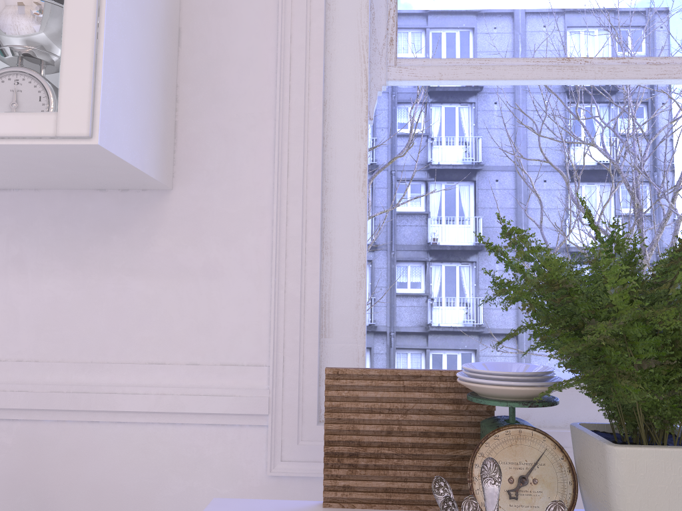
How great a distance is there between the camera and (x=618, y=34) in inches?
60.4

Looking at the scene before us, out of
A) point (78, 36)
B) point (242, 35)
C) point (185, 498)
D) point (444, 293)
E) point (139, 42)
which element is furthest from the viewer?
point (444, 293)

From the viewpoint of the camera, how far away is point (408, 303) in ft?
15.3

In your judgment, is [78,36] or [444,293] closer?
[78,36]

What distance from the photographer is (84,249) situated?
1.40m

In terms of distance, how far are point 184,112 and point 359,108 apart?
42 cm

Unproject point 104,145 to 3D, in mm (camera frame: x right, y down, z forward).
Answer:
(-417, -194, 1040)

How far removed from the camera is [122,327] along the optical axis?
1377 mm

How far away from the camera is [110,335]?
138 centimetres

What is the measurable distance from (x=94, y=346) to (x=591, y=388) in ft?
3.52

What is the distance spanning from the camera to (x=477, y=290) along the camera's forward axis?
15.3 ft

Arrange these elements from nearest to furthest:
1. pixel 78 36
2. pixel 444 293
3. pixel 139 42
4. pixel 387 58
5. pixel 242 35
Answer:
pixel 78 36 < pixel 139 42 < pixel 242 35 < pixel 387 58 < pixel 444 293

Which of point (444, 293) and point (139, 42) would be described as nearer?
point (139, 42)

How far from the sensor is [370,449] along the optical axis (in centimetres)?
102

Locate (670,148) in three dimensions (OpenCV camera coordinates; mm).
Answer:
(2608, -847, 4677)

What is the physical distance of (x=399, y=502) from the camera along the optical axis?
1.01m

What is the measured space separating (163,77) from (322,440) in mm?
895

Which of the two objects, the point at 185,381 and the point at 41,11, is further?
the point at 185,381

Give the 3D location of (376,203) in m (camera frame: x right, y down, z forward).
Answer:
(0.29, -0.42, 4.75)

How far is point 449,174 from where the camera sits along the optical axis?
187 inches

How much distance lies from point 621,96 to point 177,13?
14.1 feet

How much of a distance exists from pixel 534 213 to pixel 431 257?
2.91 ft

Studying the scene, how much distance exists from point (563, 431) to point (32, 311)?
125 centimetres
